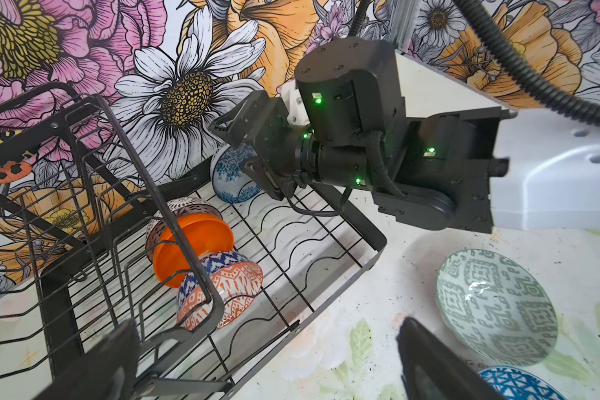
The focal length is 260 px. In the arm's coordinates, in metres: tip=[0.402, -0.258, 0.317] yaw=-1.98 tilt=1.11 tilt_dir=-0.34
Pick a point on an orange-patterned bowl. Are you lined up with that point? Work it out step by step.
Orange-patterned bowl: at (229, 290)
Where the gripper would land if lowered straight down: (299, 378)
Gap right in the image ≈ -0.076 m
Gap up in the image ≈ 0.082 m
Image right, in the arm's axes = (cos(yaw), sin(yaw)) = (cos(-1.98), sin(-1.98)) = (-0.398, -0.917)
Image up, in the arm's axes = (-sin(yaw), cos(yaw)) = (0.917, -0.398)
Move = gap right · image right + gap up · image up = -0.076 · (-0.398, -0.917) + 0.082 · (0.917, -0.398) = (0.105, 0.037) m
Goal = tip + move = (0.402, -0.258) + (0.105, 0.037) = (0.507, -0.221) m
Length of the move = √(0.105² + 0.037²) = 0.111 m
Lined up (within 0.02 m)? 0.111 ≥ 0.02, so no
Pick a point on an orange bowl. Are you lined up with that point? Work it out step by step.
Orange bowl: at (209, 233)
Where the gripper would land if lowered straight down: (299, 378)
Gap right in the image ≈ -0.111 m
Gap up in the image ≈ 0.159 m
Image right, in the arm's axes = (cos(yaw), sin(yaw)) = (cos(-1.98), sin(-1.98)) = (-0.398, -0.917)
Image up, in the arm's axes = (-sin(yaw), cos(yaw)) = (0.917, -0.398)
Move = gap right · image right + gap up · image up = -0.111 · (-0.398, -0.917) + 0.159 · (0.917, -0.398) = (0.190, 0.039) m
Goal = tip + move = (0.402, -0.258) + (0.190, 0.039) = (0.592, -0.219) m
Length of the move = √(0.190² + 0.039²) = 0.194 m
Lined up (within 0.02 m)? 0.194 ≥ 0.02, so no
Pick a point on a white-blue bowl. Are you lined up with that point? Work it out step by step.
White-blue bowl: at (231, 174)
Where the gripper would land if lowered straight down: (299, 378)
Gap right in the image ≈ -0.084 m
Gap up in the image ≈ 0.250 m
Image right, in the arm's axes = (cos(yaw), sin(yaw)) = (cos(-1.98), sin(-1.98)) = (-0.398, -0.917)
Image up, in the arm's axes = (-sin(yaw), cos(yaw)) = (0.917, -0.398)
Move = gap right · image right + gap up · image up = -0.084 · (-0.398, -0.917) + 0.250 · (0.917, -0.398) = (0.263, -0.022) m
Goal = tip + move = (0.402, -0.258) + (0.263, -0.022) = (0.665, -0.280) m
Length of the move = √(0.263² + (-0.022)²) = 0.264 m
Lined up (within 0.02 m)? 0.264 ≥ 0.02, so no
